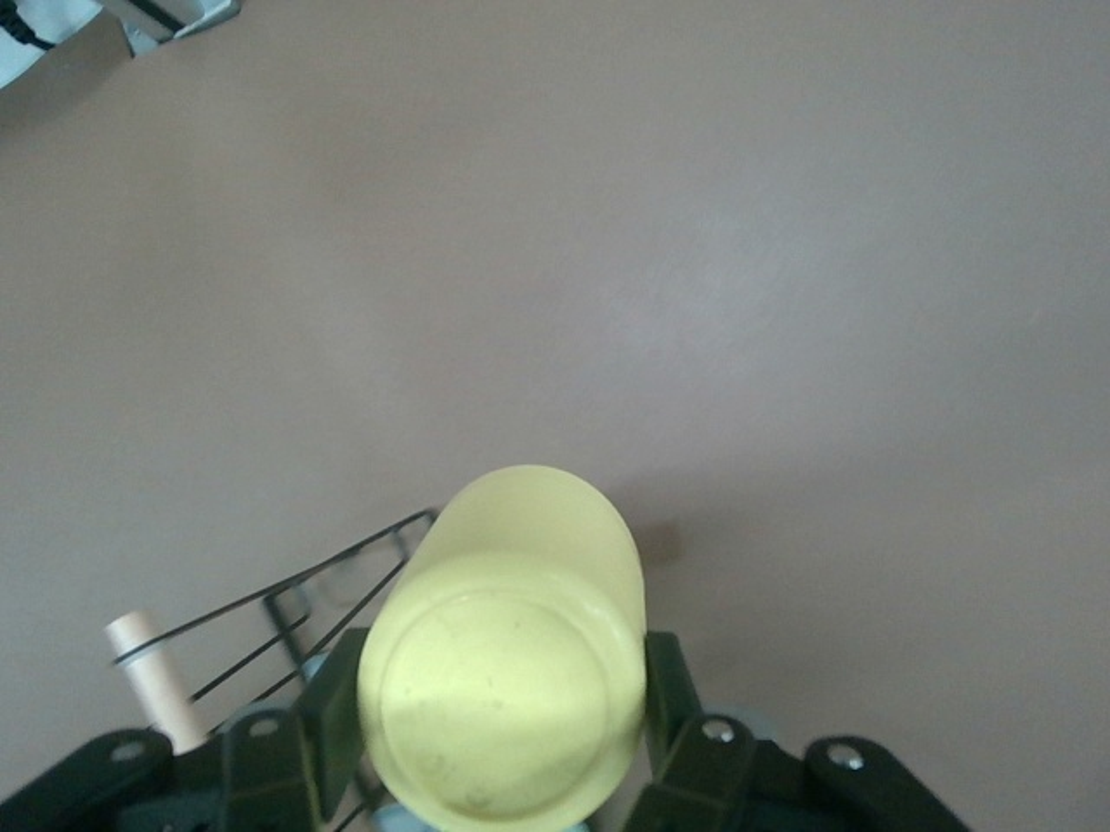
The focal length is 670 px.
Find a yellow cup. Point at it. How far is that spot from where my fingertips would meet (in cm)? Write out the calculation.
Where the fingertips would meet: pixel (515, 662), depth ≈ 16.4 cm
Yellow cup: pixel (503, 663), depth ≈ 12.4 cm
Ahead = object depth - fingertip depth = 12.4 - 16.4 = -4.0 cm
Right of the fingertips ≈ 0.1 cm
Down from the fingertips ≈ -1.5 cm
Straight-line distance = √(ahead² + right² + down²) = √((-4.0)² + 0.1² + (-1.5)²) = 4.3 cm
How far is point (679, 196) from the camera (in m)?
0.386
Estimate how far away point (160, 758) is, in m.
0.105
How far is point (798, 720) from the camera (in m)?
0.382
